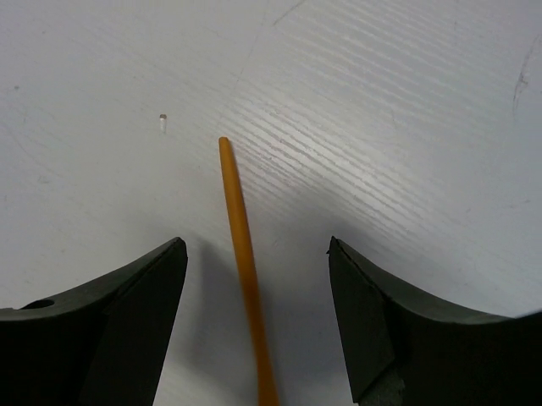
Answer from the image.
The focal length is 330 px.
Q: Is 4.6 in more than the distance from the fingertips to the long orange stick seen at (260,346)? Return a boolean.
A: true
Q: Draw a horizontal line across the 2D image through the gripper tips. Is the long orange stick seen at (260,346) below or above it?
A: below
